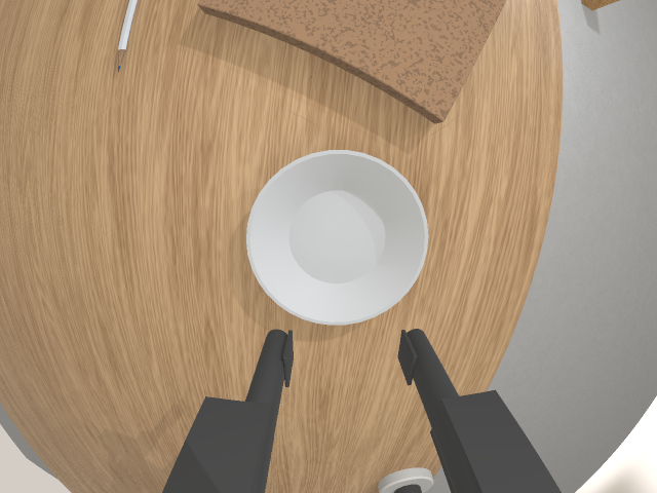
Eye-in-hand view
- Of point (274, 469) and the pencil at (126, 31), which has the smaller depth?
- the pencil at (126, 31)
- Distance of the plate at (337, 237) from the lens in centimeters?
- 23.7 centimetres
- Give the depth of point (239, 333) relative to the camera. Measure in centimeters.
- 26.8 centimetres
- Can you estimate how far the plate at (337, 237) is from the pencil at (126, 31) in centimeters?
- 27.6 centimetres
